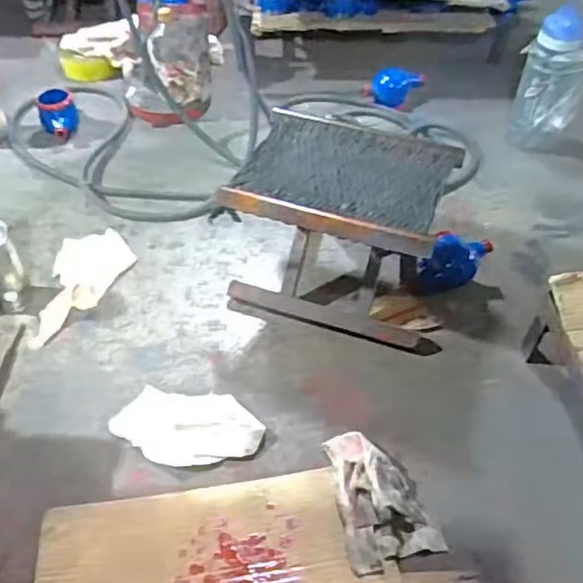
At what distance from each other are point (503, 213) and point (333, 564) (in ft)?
2.609

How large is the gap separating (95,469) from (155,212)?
565 millimetres

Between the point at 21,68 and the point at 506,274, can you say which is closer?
the point at 506,274

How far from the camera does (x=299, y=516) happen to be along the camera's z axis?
32.30 inches

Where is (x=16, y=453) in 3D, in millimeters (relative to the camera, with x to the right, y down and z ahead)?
(-397, 234, 891)

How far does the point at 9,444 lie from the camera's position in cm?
90.1

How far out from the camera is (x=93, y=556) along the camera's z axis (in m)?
0.772

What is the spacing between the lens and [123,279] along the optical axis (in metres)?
1.127

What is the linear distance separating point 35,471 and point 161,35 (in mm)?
963

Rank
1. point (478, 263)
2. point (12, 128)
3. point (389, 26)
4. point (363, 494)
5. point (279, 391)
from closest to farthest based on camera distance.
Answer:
point (363, 494) < point (279, 391) < point (478, 263) < point (12, 128) < point (389, 26)

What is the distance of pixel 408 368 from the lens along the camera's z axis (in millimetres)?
986

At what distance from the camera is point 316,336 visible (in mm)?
1048

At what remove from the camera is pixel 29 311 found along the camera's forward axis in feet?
3.534

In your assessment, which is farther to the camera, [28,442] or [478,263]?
[478,263]

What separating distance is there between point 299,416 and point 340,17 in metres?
1.062

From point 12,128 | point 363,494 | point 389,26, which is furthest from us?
point 389,26

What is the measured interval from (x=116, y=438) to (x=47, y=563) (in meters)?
0.188

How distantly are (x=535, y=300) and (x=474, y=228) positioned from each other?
0.662ft

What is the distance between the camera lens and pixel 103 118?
1.466 metres

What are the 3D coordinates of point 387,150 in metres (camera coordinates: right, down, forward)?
(0.161, -0.235, 1.030)

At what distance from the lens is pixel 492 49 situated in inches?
70.51

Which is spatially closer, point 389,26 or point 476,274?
point 476,274

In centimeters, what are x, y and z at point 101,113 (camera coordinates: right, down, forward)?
(-45.6, -42.6, 147.8)
